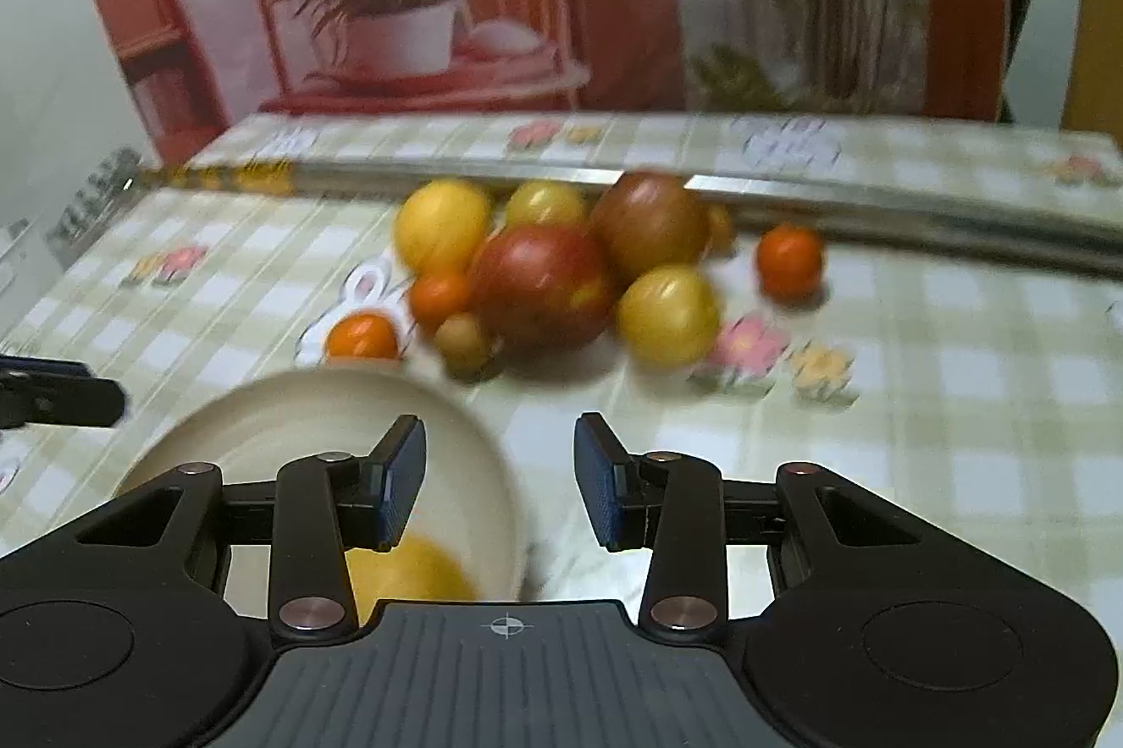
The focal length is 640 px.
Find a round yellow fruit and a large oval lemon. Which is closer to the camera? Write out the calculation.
Round yellow fruit: at (668, 314), depth ≈ 29.4 cm
Large oval lemon: at (443, 224), depth ≈ 38.2 cm
Depths: 29.4 < 38.2
Answer: round yellow fruit
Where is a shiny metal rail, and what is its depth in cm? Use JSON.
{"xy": [910, 204], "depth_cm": 32.9}
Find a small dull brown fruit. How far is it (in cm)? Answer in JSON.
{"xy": [463, 339], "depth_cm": 32.9}
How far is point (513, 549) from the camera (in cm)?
22.7
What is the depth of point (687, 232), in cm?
32.3
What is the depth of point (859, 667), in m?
0.04
